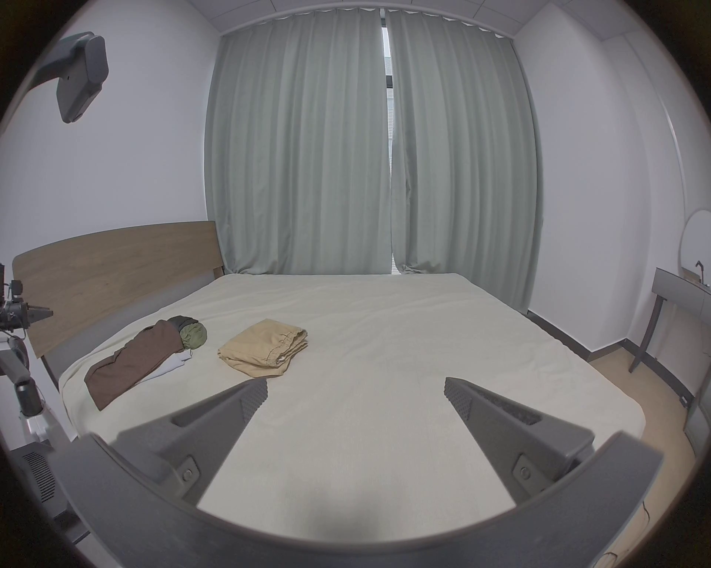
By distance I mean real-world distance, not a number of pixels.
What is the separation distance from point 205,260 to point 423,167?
5.757 feet

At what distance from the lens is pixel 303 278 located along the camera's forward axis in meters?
1.36

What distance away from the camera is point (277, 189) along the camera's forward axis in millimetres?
1278

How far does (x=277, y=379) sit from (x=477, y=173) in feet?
5.67

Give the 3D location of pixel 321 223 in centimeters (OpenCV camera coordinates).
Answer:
(-23.7, -45.3, 136.1)

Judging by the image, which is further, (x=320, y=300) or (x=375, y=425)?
(x=320, y=300)

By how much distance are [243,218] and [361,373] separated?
1.50m

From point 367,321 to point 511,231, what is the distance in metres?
1.45

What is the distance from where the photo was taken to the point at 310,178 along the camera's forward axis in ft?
4.14

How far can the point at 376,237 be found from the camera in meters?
1.40

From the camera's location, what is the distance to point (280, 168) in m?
1.22

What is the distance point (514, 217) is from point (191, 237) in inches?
98.01

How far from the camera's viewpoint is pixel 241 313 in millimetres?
817

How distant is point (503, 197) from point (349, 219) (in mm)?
1235

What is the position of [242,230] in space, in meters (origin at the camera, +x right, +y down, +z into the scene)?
(-0.913, -0.442, 1.404)

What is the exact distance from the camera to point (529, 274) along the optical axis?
1.35 m

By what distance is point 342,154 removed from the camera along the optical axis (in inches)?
47.56

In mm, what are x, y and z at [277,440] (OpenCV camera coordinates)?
(-148, 301, 292)

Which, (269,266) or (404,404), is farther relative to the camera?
(269,266)

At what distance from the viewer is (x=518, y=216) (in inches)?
47.99

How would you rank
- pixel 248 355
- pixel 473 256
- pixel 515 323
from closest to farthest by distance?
1. pixel 248 355
2. pixel 515 323
3. pixel 473 256

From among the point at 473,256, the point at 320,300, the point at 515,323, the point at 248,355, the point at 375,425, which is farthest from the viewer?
the point at 473,256

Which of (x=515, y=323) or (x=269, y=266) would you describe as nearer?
(x=515, y=323)
